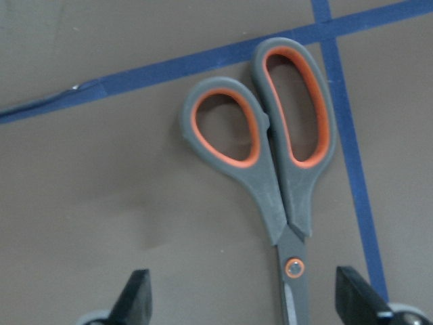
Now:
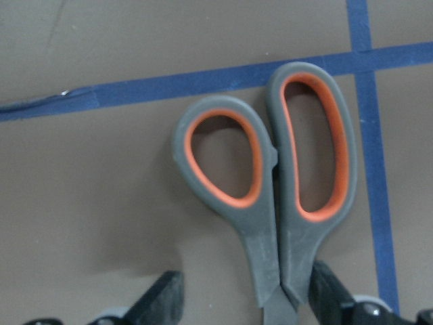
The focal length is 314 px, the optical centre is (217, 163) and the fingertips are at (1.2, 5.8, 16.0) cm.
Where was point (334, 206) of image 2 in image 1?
[321, 152]
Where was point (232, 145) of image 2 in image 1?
[229, 117]
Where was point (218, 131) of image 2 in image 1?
[216, 107]
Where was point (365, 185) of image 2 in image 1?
[338, 134]
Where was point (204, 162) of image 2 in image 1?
[209, 135]
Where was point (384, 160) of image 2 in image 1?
[351, 112]
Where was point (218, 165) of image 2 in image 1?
[220, 135]
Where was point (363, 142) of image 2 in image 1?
[333, 99]
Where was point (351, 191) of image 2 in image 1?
[332, 138]
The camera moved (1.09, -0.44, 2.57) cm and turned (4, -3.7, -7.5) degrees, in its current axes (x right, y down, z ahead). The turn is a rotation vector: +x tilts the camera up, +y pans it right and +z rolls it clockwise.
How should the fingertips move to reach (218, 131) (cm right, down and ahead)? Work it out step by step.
Match in image 1: (216, 107)
Lens distortion: small, but the point shifts too little to triangulate reliably
Depth: about 14.1 cm
Right of the camera = (x - centre x) * depth / focal length = (218 - 217) * 14.1 / 314 = 0.0 cm
Down from the camera = (y - centre y) * depth / focal length = (131 - 163) * 14.1 / 314 = -1.4 cm
Offset = (right, down, depth) - fingertips = (0.0, -1.4, 14.1) - (1.2, 5.8, 16.0) = (-1.2, -7.2, -1.9) cm
Between the fingers? no
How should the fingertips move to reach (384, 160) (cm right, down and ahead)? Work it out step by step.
Match in image 1: (351, 112)
Lens distortion: small
Without the rotation = (351, 112) rotated by (-4, 3.7, 7.5) degrees = (379, 153)
Disparity in y = 153 - 160 = -7 px, too small to triangulate
Depth: about 15.1 cm
Right of the camera = (x - centre x) * depth / focal length = (384 - 217) * 15.1 / 314 = 8.0 cm
Down from the camera = (y - centre y) * depth / focal length = (160 - 163) * 15.1 / 314 = -0.1 cm
Offset = (right, down, depth) - fingertips = (8.0, -0.1, 15.1) - (1.2, 5.8, 16.0) = (6.8, -5.9, -0.9) cm
Between the fingers? no
